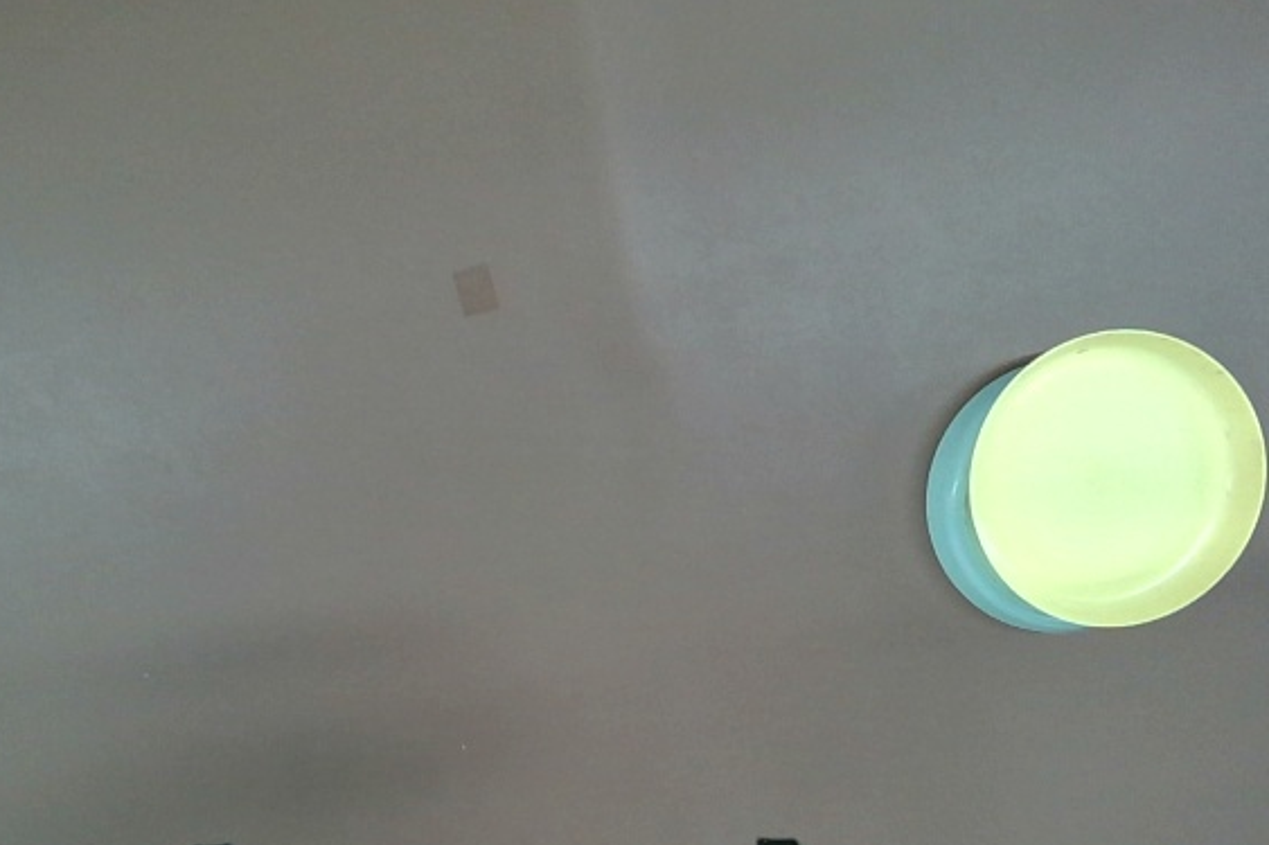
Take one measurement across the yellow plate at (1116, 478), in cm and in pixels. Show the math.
Actual size ≈ 18.3 cm
Edge pixels: (1117, 332), (1117, 625)
Size in pixels = 625 − 332 = 293 px
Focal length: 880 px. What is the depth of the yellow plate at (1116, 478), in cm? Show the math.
Depth = focal length × actual size ÷ size in pixels = 880 × 18.3 ÷ 293 = 55.0 cm
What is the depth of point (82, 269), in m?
0.561
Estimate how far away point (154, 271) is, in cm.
56.1
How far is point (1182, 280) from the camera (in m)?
0.557
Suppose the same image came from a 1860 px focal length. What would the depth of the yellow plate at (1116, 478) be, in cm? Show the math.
Depth = focal length × actual size ÷ size in pixels = 1860 × 18.3 ÷ 293 = 116.2 cm
